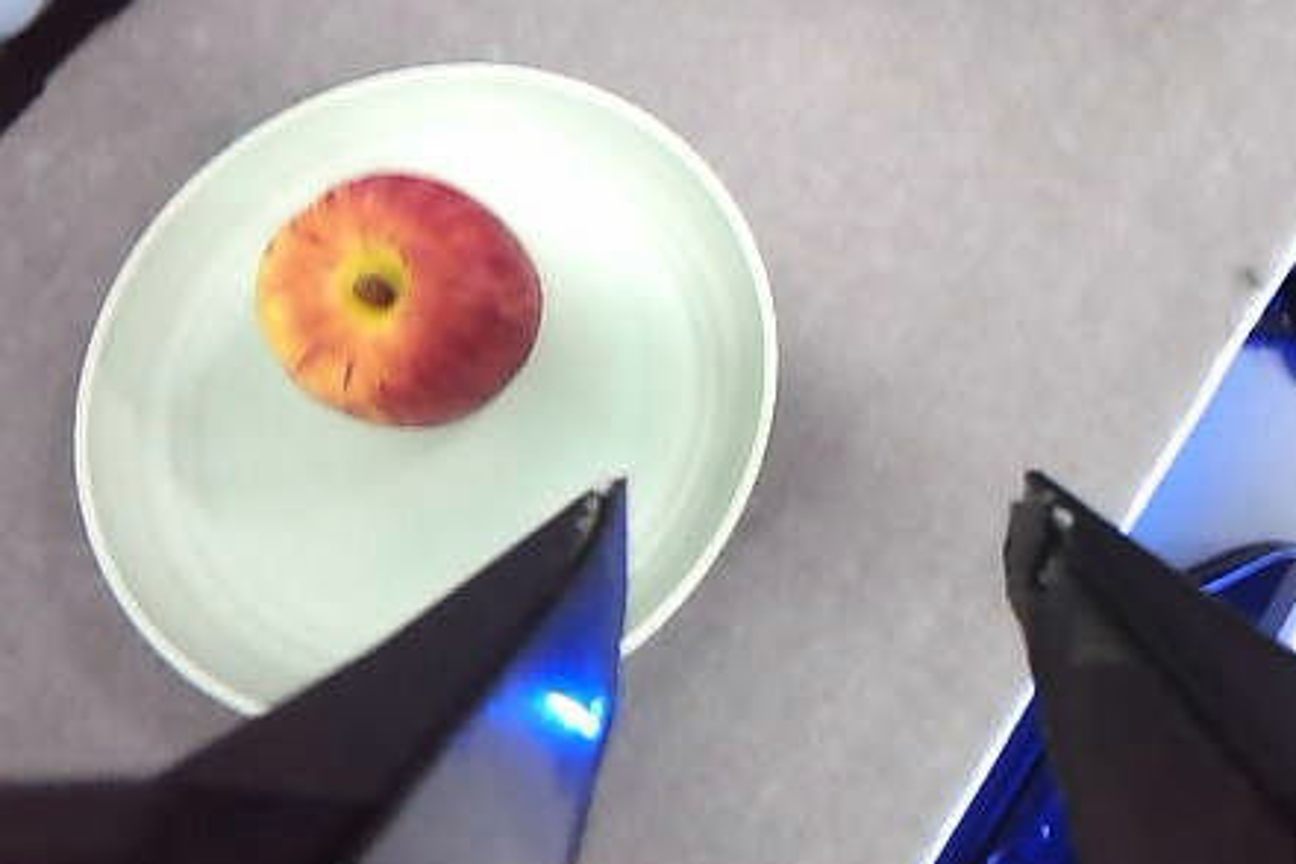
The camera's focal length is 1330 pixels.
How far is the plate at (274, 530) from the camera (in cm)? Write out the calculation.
Real size ~ 19.9 cm
Opposite edges: (78, 430), (771, 319)
Apparent size = sqrt((771 - 78)**2 + (430 - 319)**2) = 702 px
Distance = focal length * real size / apparent size = 1330 * 19.9 / 702 = 37.7 cm
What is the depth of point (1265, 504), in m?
1.179
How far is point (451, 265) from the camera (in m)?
0.382
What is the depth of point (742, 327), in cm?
40.0
